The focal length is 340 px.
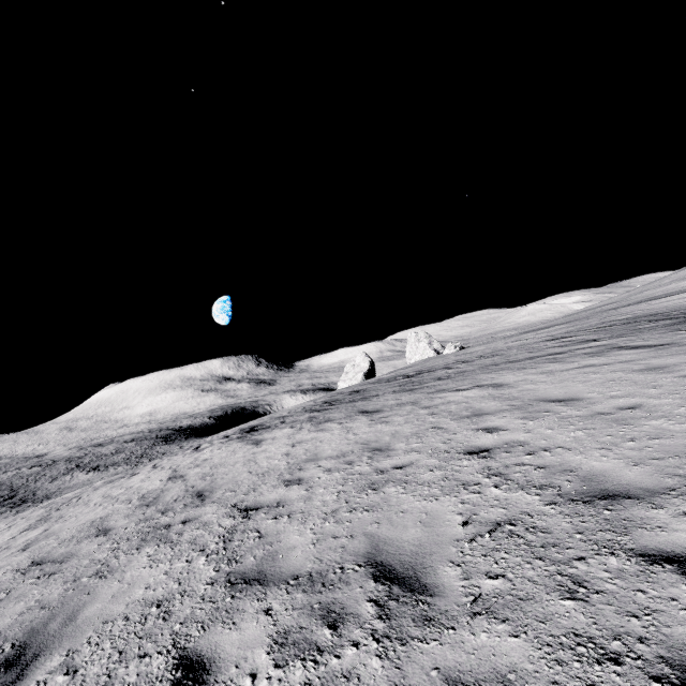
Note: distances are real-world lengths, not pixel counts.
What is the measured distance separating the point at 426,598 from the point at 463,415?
5651 millimetres

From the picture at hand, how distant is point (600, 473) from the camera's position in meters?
4.26

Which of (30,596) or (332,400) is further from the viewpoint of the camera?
(332,400)

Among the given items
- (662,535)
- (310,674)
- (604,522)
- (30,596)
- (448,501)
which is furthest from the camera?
(30,596)

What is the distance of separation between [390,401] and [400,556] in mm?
9027

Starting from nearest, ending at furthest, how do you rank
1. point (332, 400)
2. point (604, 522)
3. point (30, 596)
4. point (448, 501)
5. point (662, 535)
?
point (662, 535), point (604, 522), point (448, 501), point (30, 596), point (332, 400)

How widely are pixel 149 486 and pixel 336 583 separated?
9.14 meters

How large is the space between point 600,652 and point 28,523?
15056 millimetres

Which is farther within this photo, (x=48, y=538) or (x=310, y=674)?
(x=48, y=538)

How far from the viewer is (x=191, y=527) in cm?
604

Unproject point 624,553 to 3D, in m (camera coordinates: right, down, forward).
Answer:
(2.43, 1.82, 2.96)

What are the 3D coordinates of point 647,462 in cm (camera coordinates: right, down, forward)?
(375, 147, 422)

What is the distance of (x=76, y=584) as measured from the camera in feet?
16.7

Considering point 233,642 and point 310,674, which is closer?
point 310,674

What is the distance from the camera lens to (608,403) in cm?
648

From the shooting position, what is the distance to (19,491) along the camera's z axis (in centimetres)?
7019

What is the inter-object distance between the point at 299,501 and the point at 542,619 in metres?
4.11

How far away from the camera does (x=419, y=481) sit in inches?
214

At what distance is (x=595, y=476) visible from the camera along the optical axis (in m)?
4.23

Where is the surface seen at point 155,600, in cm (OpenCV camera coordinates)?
(-223, 307, 409)

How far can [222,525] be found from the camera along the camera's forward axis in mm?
5746

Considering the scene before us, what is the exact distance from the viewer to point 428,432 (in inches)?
304

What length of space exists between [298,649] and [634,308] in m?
31.9
